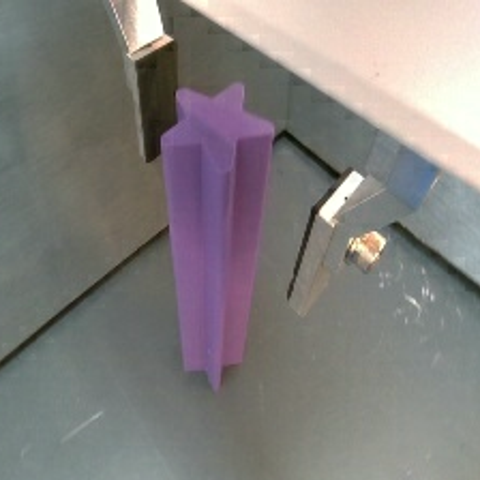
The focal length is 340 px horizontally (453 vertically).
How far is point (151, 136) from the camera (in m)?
0.135
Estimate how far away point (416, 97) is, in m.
0.063
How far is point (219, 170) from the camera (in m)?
0.119
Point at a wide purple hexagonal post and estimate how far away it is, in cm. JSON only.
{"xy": [217, 159], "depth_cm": 12.1}
